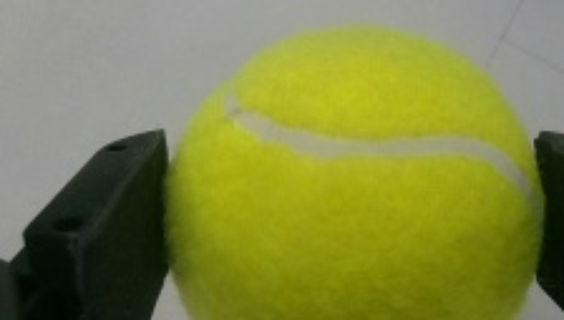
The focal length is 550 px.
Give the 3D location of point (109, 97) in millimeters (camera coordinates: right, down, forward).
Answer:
(-49, -18, 163)

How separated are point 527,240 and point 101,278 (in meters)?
0.06

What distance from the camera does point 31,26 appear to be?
170 mm

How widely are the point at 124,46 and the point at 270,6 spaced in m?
0.05

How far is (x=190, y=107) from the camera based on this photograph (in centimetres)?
16.3

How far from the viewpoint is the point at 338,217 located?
64 millimetres

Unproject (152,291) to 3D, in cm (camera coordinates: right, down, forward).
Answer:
(-2.2, 2.2, 9.2)

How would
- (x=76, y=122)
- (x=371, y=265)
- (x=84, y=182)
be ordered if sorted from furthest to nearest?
(x=76, y=122), (x=84, y=182), (x=371, y=265)

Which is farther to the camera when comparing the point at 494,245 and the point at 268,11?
the point at 268,11

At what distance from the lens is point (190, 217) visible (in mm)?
78

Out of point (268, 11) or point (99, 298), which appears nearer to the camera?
point (99, 298)

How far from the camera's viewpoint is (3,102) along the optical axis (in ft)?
0.53

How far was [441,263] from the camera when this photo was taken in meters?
0.07

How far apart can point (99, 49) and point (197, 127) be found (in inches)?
4.04

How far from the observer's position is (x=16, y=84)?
0.534ft

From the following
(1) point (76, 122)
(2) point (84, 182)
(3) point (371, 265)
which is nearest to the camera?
(3) point (371, 265)

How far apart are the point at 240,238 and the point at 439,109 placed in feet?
0.10

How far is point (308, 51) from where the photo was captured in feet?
0.25

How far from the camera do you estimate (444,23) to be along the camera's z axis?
178mm

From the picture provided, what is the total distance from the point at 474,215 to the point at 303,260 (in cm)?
2.2

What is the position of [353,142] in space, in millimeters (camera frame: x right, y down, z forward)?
(9, -2, 65)

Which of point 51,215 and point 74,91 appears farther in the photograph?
point 74,91

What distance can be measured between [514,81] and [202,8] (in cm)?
10.0
